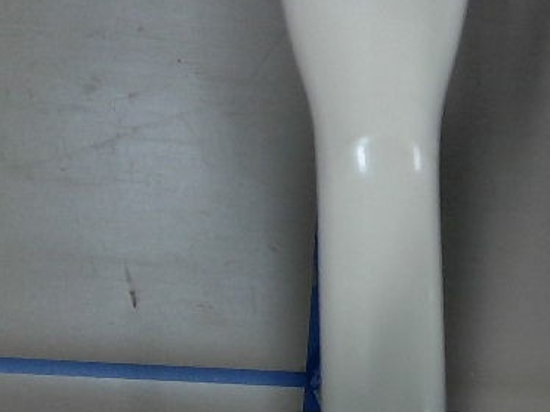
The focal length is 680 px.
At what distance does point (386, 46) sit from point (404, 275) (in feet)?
0.152

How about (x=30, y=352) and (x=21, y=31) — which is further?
(x=30, y=352)

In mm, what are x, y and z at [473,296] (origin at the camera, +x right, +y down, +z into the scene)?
(109, 50, 369)

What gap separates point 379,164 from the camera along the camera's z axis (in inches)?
5.36

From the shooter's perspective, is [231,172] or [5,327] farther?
[5,327]

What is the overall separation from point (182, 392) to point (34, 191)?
13.9 cm

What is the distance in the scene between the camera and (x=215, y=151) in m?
0.356

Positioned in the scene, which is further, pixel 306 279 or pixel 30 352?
pixel 30 352

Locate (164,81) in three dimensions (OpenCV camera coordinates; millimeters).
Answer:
(-54, -62, 347)

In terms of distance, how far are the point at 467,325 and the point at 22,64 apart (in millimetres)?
270

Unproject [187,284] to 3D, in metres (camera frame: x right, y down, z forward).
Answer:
(-0.048, 0.043, 0.379)

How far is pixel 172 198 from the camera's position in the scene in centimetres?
36.5

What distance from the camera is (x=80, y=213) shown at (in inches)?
14.60

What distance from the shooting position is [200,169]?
0.359 m

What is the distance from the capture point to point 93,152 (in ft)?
1.183

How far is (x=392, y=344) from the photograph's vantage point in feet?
0.438

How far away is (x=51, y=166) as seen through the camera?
36.4cm

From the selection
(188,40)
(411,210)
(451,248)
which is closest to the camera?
(411,210)

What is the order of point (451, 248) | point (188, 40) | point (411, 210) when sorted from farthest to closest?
point (451, 248)
point (188, 40)
point (411, 210)

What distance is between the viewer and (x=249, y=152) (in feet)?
1.163

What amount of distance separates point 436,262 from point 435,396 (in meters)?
0.027

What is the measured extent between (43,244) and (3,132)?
6.2 cm

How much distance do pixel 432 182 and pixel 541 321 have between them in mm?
267
